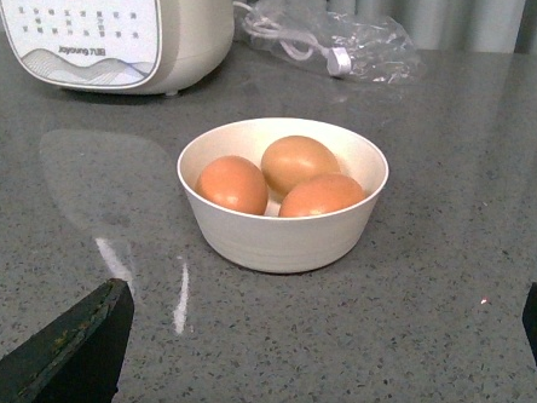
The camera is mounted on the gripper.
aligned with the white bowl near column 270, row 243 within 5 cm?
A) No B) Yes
A
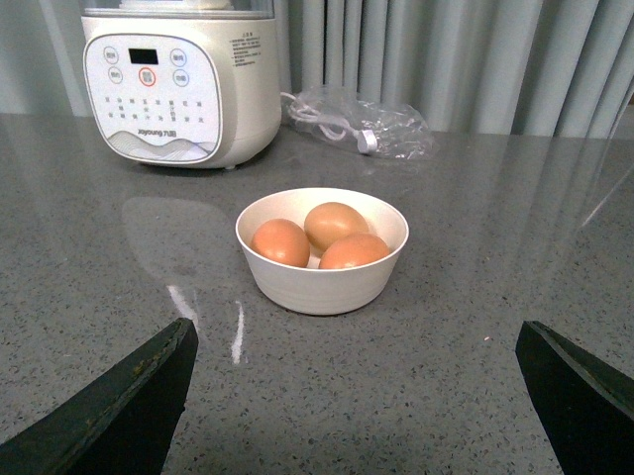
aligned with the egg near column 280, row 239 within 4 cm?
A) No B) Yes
A
